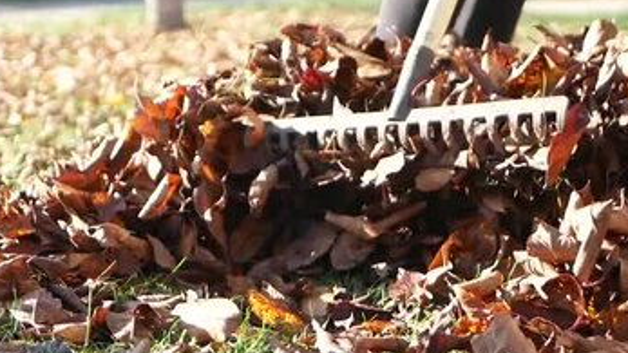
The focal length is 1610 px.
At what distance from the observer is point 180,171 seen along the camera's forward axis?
381 centimetres

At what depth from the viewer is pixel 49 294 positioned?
3362 mm

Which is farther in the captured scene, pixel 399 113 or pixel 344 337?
pixel 399 113

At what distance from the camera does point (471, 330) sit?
3068 millimetres

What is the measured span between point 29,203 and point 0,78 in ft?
13.7

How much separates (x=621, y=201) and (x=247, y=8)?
10.7 metres

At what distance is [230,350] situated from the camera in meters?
3.08

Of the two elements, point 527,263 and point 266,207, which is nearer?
point 527,263

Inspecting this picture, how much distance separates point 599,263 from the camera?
10.3 ft

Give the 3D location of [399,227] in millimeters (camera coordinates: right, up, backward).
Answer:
(199, -118, -3751)

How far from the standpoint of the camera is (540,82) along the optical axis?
377 cm

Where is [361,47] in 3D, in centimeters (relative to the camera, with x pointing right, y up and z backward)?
(12, 33, -414)

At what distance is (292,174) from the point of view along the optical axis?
12.5 ft

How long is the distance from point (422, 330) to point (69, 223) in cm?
100

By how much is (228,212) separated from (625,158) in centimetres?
94

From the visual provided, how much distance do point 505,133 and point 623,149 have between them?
0.27 m

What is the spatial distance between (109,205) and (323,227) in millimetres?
505

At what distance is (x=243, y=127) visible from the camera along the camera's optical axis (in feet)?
12.6

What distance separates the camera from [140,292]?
11.7 feet

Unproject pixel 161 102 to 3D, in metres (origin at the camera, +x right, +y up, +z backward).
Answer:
(-0.38, 0.18, -3.99)
